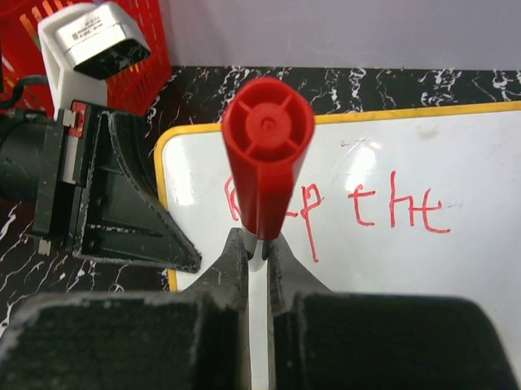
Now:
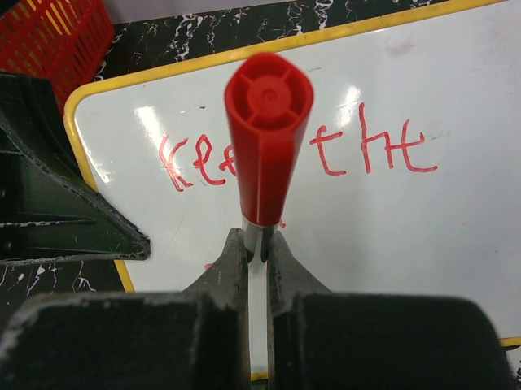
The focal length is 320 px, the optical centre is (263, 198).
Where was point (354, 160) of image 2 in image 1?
[382, 215]
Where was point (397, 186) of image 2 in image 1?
[415, 241]
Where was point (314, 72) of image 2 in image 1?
[358, 142]
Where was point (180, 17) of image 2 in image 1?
[229, 67]
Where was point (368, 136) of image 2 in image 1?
[396, 197]
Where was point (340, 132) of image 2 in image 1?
[374, 191]
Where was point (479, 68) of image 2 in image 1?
[490, 157]
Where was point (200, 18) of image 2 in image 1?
[247, 70]
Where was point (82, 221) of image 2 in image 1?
[152, 233]
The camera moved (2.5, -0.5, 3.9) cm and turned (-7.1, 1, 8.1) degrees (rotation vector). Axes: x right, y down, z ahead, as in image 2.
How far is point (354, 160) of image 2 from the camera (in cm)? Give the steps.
In image 1: (382, 215)
Lens distortion: small
With the camera's turn undone = (382, 215) rotated by (7.1, -1, -8.1) degrees = (375, 159)
Shift in x = 375 − 354 = 21 px
Pixels from centre = 375 − 263 = 112 px
Depth = (focal length × move right − pixels from centre × move ahead) ÷ shift = (320 × 2.5 − 112 × 3.9) ÷ 21 = (800 − 436.8) ÷ 21 = 363.2 ÷ 21 = 17.3 cm
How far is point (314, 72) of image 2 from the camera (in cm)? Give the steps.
In image 1: (358, 142)
Lens distortion: small
With the camera's turn undone = (358, 142) rotated by (7.1, -1, -8.1) degrees = (343, 88)
Shift in x = 343 − 314 = 29 px
Pixels from centre = 343 − 263 = 80 px
Depth = (focal length × move right − pixels from centre × move ahead) ÷ shift = (320 × 2.5 − 80 × 3.9) ÷ 29 = (800 − 312) ÷ 29 = 488 ÷ 29 = 16.8 cm
